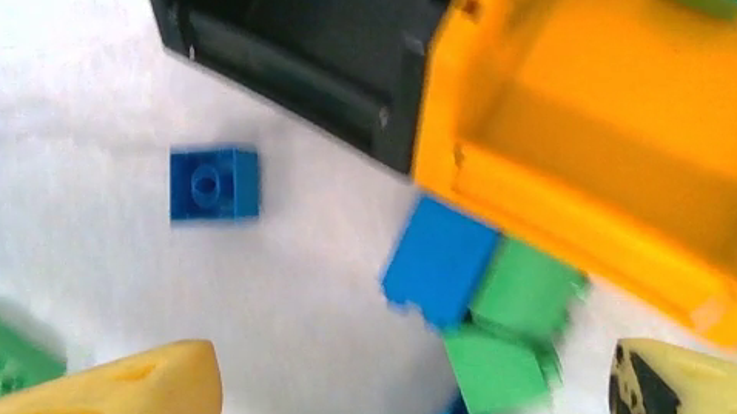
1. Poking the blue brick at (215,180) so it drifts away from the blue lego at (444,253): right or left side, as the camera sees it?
right
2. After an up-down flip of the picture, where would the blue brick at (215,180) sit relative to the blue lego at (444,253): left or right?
left
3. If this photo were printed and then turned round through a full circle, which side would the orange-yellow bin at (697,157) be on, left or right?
right
